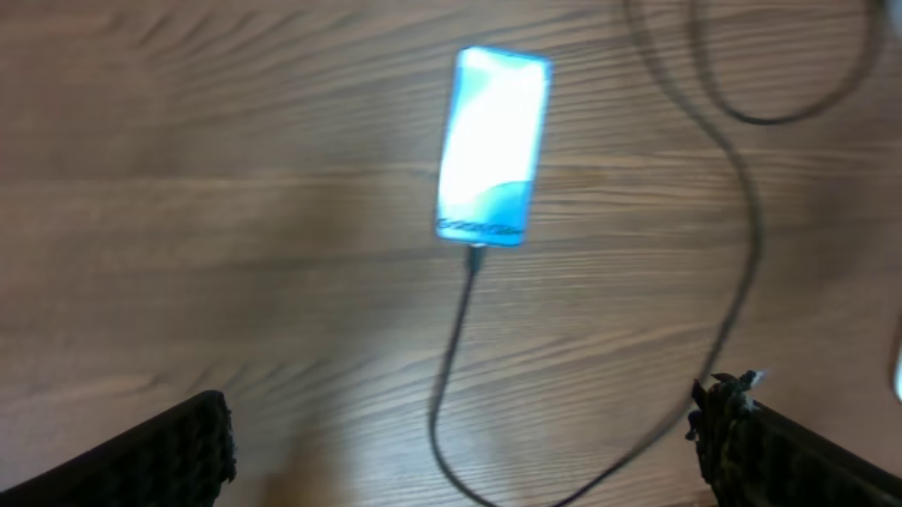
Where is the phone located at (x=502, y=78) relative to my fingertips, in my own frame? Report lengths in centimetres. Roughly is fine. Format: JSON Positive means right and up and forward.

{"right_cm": 4, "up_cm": 4, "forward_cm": 33}

